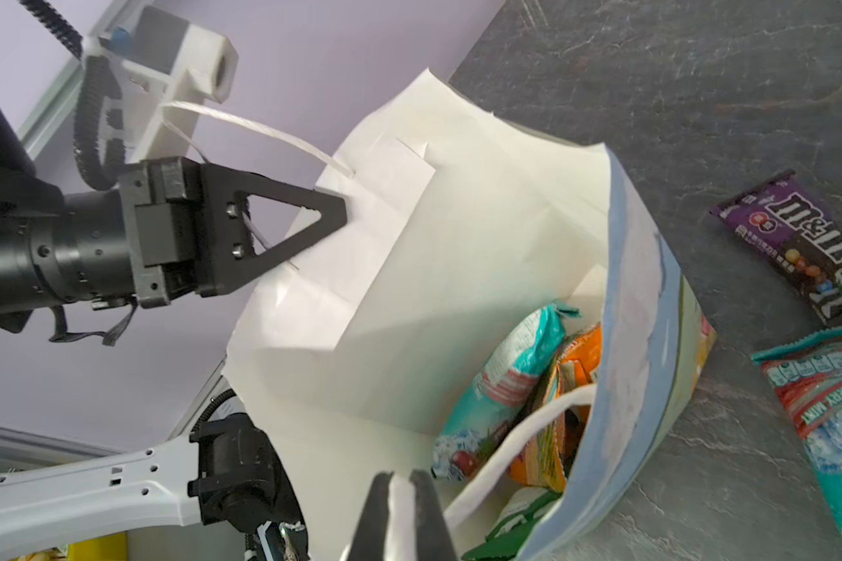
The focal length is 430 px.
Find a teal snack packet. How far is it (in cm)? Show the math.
Location: (500, 389)
Endpoints: (443, 477), (556, 303)
Apparent size = √((556 - 443)² + (477 - 303)²) = 207 px
Real size ≈ 13.6 cm
Distance = focal length × real size / apparent size = 430 × 13.6 / 207 = 28.3 cm
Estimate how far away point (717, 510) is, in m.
0.29
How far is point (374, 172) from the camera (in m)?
0.24
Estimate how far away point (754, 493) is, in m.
0.28
